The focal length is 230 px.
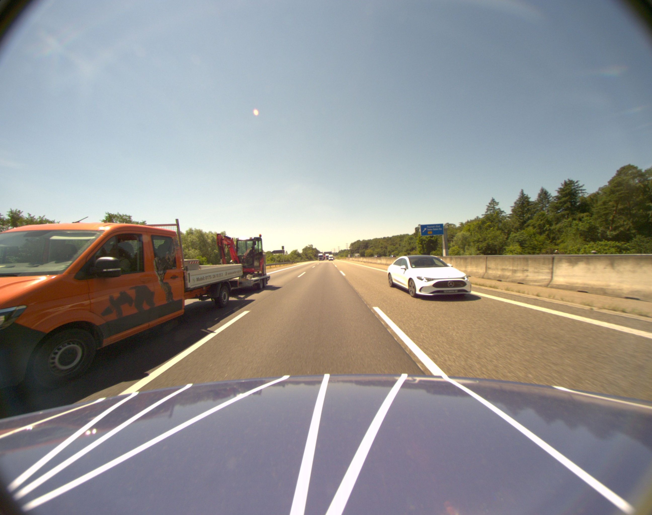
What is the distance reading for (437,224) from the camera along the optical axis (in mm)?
55940

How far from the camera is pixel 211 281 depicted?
6.59 metres

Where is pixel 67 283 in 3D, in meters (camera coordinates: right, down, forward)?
(-3.56, 0.32, 3.14)

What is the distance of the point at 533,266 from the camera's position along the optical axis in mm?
9261

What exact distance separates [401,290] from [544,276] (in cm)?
530

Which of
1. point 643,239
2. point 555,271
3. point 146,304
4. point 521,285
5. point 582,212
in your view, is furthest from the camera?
point 582,212

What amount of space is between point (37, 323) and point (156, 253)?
2170 mm

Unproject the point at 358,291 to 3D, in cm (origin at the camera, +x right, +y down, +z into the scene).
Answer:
(144, 145, 1059)

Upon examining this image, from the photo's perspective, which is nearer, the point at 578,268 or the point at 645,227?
the point at 578,268

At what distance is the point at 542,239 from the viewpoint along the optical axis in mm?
60678

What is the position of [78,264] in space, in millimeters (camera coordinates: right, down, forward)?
(-4939, 88, 4550)

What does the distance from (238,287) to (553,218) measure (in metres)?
85.8

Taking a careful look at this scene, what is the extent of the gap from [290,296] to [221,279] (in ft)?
11.2

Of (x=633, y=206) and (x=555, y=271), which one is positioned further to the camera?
(x=633, y=206)

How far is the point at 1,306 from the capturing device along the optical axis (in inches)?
105

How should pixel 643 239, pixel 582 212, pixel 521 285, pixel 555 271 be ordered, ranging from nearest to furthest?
pixel 555 271 → pixel 521 285 → pixel 643 239 → pixel 582 212

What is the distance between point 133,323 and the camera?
154 inches

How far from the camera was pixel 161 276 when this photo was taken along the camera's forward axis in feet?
15.4

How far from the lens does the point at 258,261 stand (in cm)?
1211

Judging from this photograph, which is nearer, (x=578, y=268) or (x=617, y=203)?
(x=578, y=268)

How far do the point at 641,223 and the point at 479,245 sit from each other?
3206 cm

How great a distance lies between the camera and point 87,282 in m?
3.29

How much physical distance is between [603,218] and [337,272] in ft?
200
